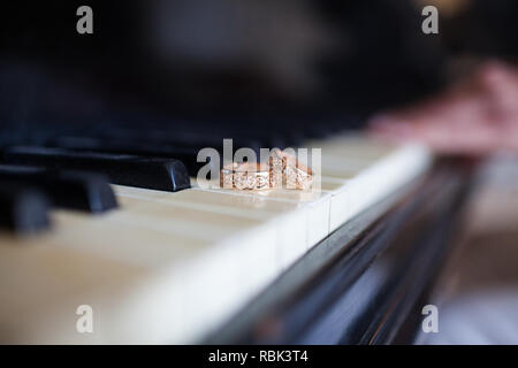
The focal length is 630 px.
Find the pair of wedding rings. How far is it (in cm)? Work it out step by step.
Position in the image: (267, 174)
Opposite edges: (220, 176), (311, 171)
Apparent size = √((311 − 220)² + (176 − 171)²) = 91 px
Actual size ≈ 3.7 cm
Distance = focal length × actual size ÷ apparent size = 630 × 3.7 ÷ 91 = 25.6 cm
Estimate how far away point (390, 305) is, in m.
0.28
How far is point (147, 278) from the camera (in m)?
0.18
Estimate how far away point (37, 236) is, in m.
0.20
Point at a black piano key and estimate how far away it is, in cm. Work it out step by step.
Position in the image: (130, 148)
Opposite edges: (48, 139), (204, 163)
Apparent size = √((204 − 48)² + (163 − 139)²) = 158 px
Actual size ≈ 7.7 cm
Distance = focal length × actual size ÷ apparent size = 630 × 7.7 ÷ 158 = 30.7 cm
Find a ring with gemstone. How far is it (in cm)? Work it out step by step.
Position in the image: (245, 176)
Opposite edges: (221, 175), (268, 176)
Apparent size = √((268 − 221)² + (176 − 175)²) = 47 px
Actual size ≈ 1.9 cm
Distance = focal length × actual size ÷ apparent size = 630 × 1.9 ÷ 47 = 25.5 cm
